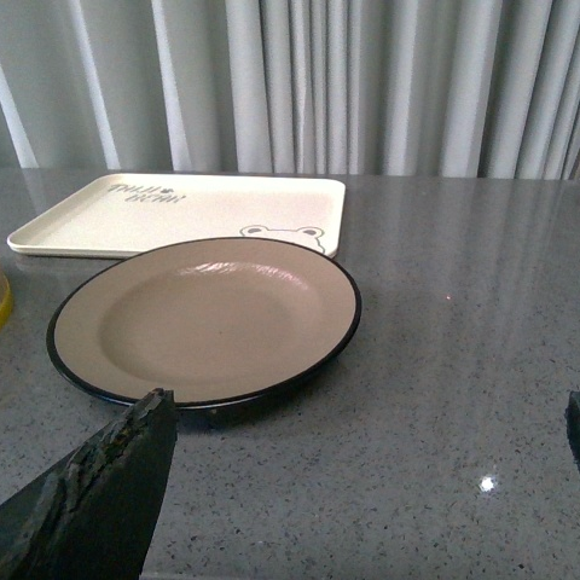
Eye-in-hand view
Question: Is the plate @ (222,320) within a radius of 50 centimetres around the gripper fingertips?
1: No
2: Yes
Answer: 2

